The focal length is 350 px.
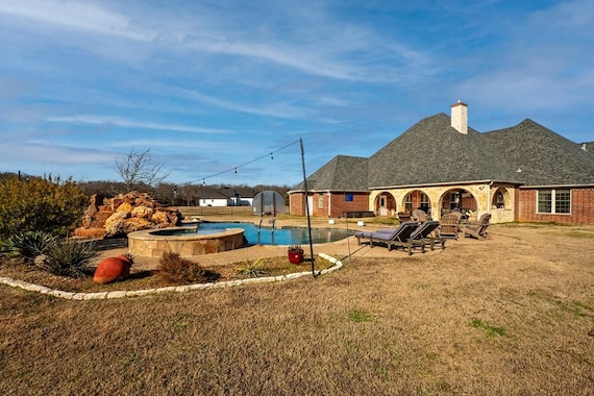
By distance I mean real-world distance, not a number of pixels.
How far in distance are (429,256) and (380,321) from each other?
248 inches

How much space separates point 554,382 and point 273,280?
555 centimetres

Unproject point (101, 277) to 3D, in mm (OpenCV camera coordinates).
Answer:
(-4533, 1853, 7918)

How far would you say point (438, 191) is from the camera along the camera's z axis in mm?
24776

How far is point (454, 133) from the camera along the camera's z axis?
27458 millimetres

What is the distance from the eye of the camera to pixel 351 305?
20.9 ft

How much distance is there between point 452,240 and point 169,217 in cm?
1417

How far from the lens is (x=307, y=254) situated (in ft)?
39.2

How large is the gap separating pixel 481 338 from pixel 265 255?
758 cm

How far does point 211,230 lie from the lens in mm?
18863

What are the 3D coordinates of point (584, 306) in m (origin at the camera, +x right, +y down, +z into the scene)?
(5.21, 1.98, 6.34)

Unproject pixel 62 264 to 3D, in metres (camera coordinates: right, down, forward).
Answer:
(-5.92, 1.67, 8.59)

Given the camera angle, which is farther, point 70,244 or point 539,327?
point 70,244

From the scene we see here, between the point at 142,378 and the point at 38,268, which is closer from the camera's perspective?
the point at 142,378

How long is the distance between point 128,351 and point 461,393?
4063 mm

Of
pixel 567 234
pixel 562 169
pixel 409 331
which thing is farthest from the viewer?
pixel 562 169

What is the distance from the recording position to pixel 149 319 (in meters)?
5.64

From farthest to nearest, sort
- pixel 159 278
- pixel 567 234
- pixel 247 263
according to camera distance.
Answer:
1. pixel 567 234
2. pixel 247 263
3. pixel 159 278

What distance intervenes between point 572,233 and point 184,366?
65.8ft

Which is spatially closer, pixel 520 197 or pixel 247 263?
pixel 247 263

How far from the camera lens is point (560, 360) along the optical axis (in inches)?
173

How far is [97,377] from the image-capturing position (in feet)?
12.7

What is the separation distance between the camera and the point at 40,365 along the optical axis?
412 centimetres
